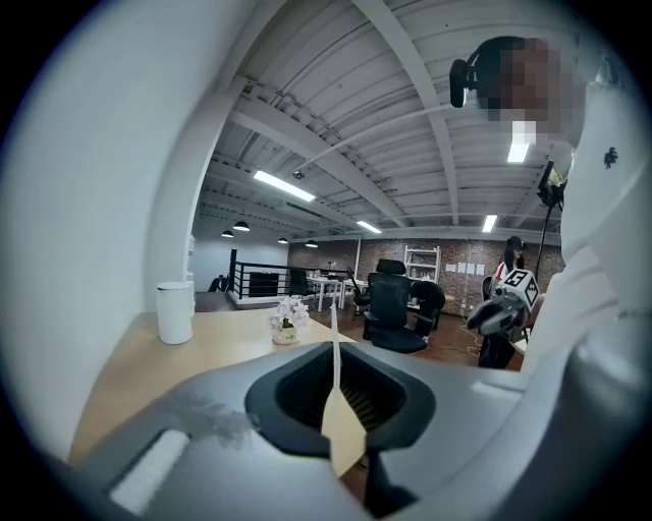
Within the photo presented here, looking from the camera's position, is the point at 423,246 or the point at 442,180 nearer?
the point at 442,180

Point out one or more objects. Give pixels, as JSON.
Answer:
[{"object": "card", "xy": [334, 392]}]

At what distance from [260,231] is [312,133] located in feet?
13.611

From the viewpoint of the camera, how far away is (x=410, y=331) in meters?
1.389

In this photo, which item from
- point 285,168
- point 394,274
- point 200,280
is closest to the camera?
point 394,274

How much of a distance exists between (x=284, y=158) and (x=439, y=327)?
4.512m

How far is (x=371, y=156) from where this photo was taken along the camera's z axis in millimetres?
2090

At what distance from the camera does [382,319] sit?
1442 mm

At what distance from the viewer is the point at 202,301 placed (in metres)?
2.440

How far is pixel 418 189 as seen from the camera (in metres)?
2.667

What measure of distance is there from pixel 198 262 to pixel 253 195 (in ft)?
8.376

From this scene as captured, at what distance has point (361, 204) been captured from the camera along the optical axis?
12.344 ft

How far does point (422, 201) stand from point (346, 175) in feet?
6.508

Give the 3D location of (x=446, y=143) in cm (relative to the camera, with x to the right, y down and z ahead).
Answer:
(128.6, -130.5, 119.4)

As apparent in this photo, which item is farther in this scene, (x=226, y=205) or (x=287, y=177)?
(x=226, y=205)

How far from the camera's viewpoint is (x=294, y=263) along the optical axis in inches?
212.44

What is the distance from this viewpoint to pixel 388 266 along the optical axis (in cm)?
160.9

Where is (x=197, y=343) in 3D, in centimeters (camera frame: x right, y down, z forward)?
(-48.9, 30.0, 42.5)
